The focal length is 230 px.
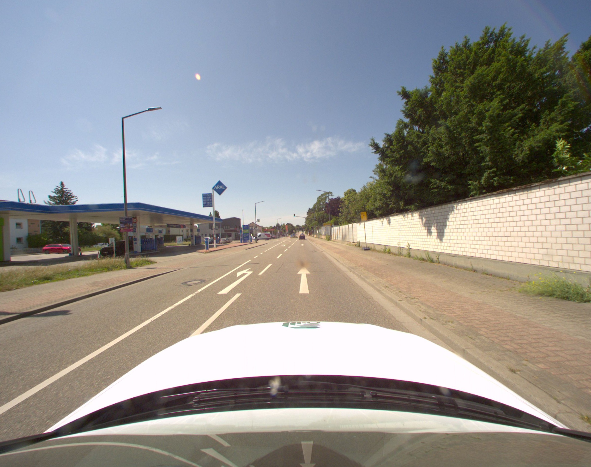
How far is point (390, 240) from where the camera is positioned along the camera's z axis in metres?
13.8

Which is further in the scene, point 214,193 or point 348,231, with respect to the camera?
point 214,193

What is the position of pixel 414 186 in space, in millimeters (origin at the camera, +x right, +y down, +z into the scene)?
(4865, -1896, 9429)

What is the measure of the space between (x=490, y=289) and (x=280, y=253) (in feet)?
46.5

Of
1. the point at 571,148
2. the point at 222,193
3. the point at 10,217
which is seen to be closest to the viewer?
the point at 571,148

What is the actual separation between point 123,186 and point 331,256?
12803 mm

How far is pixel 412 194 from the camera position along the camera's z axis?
11413 millimetres

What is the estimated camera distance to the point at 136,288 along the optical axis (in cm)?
780

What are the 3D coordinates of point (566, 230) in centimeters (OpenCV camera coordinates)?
(544, -5, 461)

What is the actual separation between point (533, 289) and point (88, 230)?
93405 millimetres

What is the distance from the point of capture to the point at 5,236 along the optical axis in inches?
824

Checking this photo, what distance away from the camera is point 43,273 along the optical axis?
9.46 metres

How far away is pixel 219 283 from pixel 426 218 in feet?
28.1

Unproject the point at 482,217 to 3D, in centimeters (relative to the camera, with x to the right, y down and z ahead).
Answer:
(548, -45, 673)

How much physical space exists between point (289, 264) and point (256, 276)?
11.4ft

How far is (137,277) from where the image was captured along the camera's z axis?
973 centimetres

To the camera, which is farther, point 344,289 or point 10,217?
point 10,217

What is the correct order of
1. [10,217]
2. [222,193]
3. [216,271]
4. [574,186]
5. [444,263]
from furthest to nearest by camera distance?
[222,193]
[10,217]
[216,271]
[444,263]
[574,186]

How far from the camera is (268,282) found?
288 inches

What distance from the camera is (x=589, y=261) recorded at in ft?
13.9

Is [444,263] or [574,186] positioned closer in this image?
[574,186]

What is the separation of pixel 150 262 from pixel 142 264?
0.90 meters

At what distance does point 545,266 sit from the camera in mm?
4902
